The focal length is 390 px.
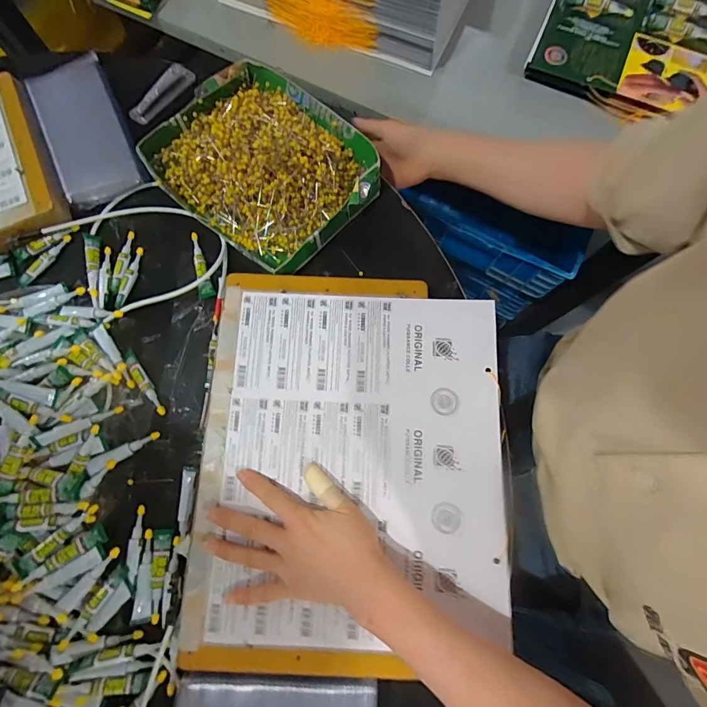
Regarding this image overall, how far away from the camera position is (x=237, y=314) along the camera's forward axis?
431 mm

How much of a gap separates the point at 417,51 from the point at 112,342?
0.545 metres

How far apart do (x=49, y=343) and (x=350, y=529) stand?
39.2cm

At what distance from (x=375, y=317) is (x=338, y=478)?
17.2 cm

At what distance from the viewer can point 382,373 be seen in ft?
1.363

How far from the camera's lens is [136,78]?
539 millimetres

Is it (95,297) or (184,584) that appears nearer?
(184,584)

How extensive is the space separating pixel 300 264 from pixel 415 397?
8.29 inches

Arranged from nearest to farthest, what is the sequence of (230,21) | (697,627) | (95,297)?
(697,627)
(95,297)
(230,21)

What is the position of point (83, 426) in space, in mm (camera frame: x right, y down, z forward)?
(-287, 78, 420)

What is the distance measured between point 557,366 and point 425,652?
0.253m

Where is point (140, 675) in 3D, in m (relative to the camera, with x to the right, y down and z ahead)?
(-0.201, 0.304, 0.373)

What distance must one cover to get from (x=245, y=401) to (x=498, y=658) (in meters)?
0.303

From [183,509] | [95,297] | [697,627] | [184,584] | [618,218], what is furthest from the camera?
[95,297]

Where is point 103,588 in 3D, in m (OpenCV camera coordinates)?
(-0.243, 0.228, 0.383)

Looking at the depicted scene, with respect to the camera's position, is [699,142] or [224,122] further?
[224,122]

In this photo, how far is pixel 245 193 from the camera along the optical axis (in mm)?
475

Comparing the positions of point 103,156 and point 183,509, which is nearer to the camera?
point 183,509

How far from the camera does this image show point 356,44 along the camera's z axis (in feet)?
1.840

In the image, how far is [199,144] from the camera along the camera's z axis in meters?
0.491

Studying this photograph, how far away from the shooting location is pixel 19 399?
0.410m

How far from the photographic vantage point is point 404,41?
53.2cm

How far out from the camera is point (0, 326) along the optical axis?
45.9cm
